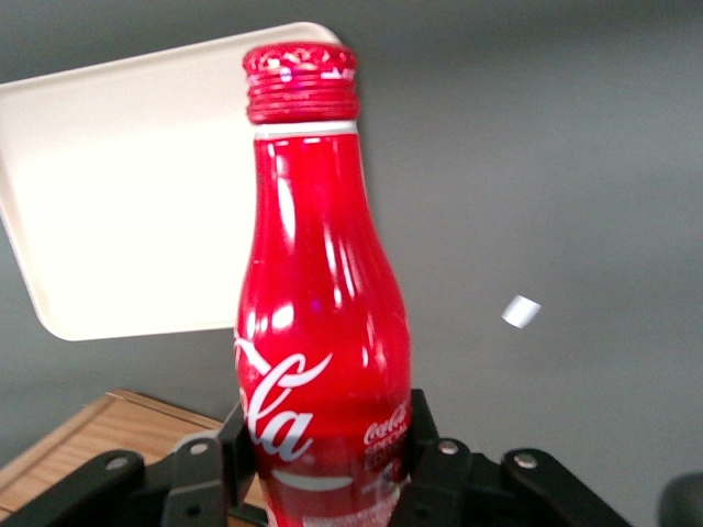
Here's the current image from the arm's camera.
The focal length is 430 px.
- depth to the tray at pixel (132,198): 17 inches
- the small white scrap at pixel (521,312) breadth: 1 inch
- which nearer the bottle at pixel (321,329) vs the small white scrap at pixel (521,312): the bottle
